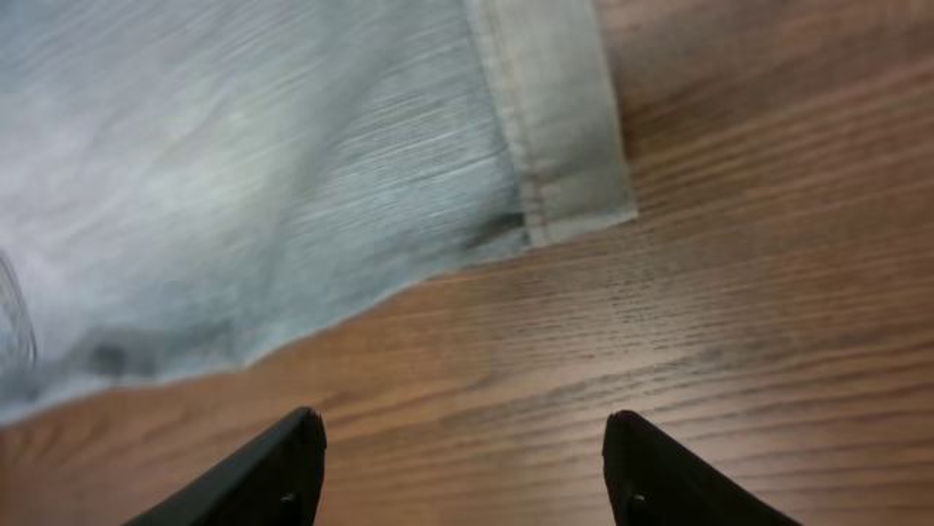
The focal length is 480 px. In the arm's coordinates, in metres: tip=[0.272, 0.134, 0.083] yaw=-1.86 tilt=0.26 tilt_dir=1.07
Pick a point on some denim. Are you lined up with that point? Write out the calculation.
Denim: pixel (270, 161)
Going straight down, the gripper lands at: (524, 267)
Offset right in the picture ≈ -0.104 m
Offset up in the picture ≈ 0.035 m
Picture right, in the arm's axes = (cos(yaw), sin(yaw)) = (cos(-1.86), sin(-1.86)) = (-0.285, -0.958)
Picture up, in the arm's axes = (-sin(yaw), cos(yaw)) = (0.958, -0.285)
Move = offset right × picture right + offset up × picture up = -0.104 × (-0.285, -0.958) + 0.035 × (0.958, -0.285) = (0.063, 0.090) m
Target = tip + move = (0.272, 0.134) + (0.063, 0.090) = (0.335, 0.224) m
Length of the move = √(0.063² + 0.090²) = 0.110 m
Lined up (within 0.02 m)? 0.110 ≥ 0.02, so no
